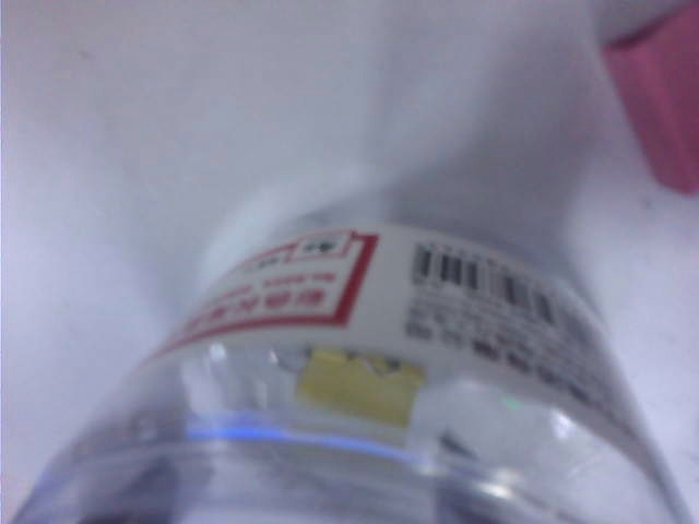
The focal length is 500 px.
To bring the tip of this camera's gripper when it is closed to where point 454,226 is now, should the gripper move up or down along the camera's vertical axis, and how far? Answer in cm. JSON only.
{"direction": "up", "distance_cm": 4.4}

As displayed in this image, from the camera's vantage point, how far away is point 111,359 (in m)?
0.14

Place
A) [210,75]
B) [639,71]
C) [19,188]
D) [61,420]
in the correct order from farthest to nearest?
[61,420] → [19,188] → [210,75] → [639,71]

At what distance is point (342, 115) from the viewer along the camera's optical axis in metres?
0.10

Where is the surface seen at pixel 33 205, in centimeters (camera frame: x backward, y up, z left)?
(-12.2, 1.3, 7.9)

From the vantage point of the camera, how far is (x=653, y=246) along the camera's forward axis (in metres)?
0.09

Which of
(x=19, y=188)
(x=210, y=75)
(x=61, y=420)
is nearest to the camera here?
(x=210, y=75)

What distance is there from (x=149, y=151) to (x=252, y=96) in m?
0.03

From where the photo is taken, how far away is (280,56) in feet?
0.31

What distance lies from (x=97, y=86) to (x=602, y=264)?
0.357ft

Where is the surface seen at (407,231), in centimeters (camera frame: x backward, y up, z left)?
(-9.9, 0.6, -1.0)

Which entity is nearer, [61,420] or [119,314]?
[119,314]

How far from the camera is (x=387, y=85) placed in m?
0.09

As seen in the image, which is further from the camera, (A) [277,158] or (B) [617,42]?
(A) [277,158]

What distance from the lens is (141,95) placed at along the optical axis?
10.3 cm

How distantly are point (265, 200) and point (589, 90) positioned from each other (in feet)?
0.21

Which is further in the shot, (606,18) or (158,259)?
(158,259)

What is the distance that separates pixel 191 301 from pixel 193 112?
0.05 meters

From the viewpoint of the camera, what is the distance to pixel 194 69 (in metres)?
0.10

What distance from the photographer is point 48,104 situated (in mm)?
108

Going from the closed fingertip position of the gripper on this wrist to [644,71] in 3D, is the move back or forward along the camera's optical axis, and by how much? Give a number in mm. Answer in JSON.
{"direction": "back", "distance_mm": 19}

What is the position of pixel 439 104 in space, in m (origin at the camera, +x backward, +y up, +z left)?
(-0.091, 0.029, -0.015)

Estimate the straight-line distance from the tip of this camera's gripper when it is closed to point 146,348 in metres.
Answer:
0.06

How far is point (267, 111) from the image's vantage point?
9.8 cm

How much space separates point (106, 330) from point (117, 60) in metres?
0.07

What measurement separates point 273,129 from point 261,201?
16mm

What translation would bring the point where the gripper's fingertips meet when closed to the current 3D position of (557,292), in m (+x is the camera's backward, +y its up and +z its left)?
(-0.005, 0.031, -0.050)
